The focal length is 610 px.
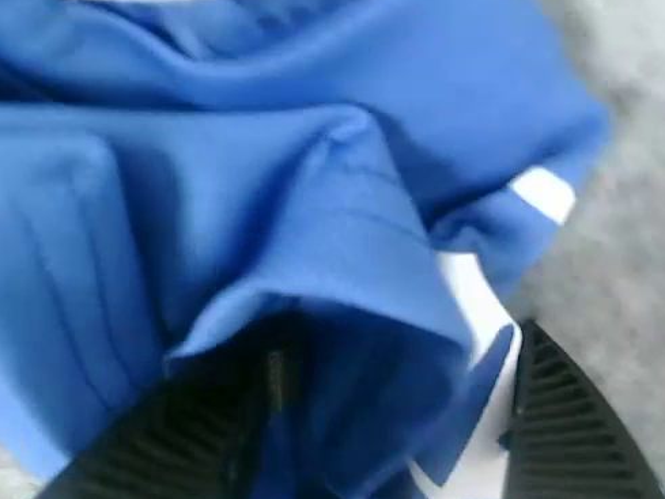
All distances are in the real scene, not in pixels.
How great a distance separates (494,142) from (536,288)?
3.4 cm

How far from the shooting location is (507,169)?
9.4 centimetres

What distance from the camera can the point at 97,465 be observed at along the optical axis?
0.087 metres

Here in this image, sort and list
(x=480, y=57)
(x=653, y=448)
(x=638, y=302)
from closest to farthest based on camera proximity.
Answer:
1. (x=480, y=57)
2. (x=638, y=302)
3. (x=653, y=448)

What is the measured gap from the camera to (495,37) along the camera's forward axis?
8.4cm

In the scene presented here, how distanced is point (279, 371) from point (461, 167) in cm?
5.0

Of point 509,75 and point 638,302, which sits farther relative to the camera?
point 638,302

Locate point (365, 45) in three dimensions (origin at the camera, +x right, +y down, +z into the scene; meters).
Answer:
(0.005, -0.029, 0.085)

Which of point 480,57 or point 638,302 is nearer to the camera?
point 480,57

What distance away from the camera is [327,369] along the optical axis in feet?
0.383

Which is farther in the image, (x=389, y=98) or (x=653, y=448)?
(x=653, y=448)

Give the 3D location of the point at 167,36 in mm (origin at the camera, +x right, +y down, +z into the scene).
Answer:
(-25, -33, 94)

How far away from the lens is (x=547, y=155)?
0.092 metres

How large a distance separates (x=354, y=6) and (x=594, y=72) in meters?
0.037

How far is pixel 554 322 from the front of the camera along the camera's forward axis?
0.117 metres

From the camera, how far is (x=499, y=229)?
97 millimetres

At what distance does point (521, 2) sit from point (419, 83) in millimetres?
17

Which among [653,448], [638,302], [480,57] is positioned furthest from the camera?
[653,448]

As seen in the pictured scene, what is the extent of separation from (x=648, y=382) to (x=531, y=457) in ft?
0.159

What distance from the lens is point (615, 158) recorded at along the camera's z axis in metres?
0.098

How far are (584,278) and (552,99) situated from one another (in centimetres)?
3.7

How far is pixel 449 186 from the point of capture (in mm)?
97

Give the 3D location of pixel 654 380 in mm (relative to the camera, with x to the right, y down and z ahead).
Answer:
(64, 26, 123)
